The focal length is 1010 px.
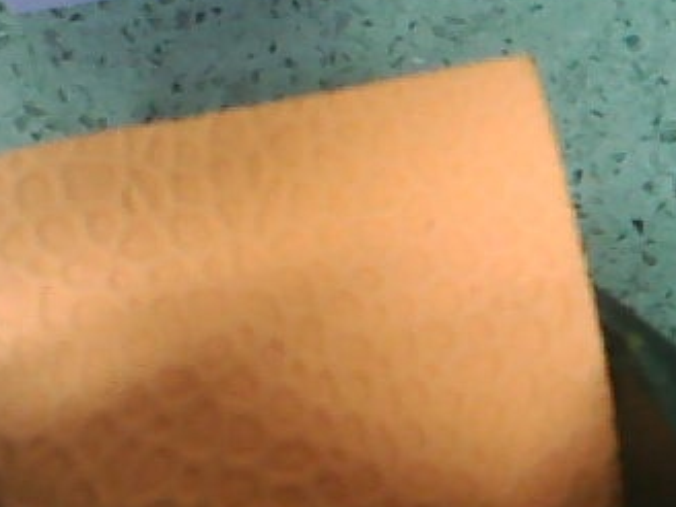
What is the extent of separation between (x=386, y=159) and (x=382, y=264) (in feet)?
0.034

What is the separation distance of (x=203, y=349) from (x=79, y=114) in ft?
0.240

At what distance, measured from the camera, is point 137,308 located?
0.094m

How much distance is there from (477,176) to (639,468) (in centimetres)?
3.0

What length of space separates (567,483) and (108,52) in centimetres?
9.7

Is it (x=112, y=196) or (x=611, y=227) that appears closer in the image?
(x=112, y=196)

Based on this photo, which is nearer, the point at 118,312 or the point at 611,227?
the point at 118,312

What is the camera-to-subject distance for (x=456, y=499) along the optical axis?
96 mm

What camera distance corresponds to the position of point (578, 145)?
16.2 centimetres

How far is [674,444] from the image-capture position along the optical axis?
0.089 metres

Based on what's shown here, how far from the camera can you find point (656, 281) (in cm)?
16.0

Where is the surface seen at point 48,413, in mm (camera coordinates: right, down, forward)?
(-26, 14, 93)

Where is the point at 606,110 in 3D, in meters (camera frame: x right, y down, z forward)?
(0.043, -0.023, 0.163)

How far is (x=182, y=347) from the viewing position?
94mm

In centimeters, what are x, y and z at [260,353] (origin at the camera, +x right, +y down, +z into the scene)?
(-0.7, 0.9, 9.5)

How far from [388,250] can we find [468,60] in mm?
73

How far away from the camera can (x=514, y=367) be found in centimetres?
9.8

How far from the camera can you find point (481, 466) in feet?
0.318

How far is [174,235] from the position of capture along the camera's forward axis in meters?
0.096

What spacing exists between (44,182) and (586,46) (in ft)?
0.330
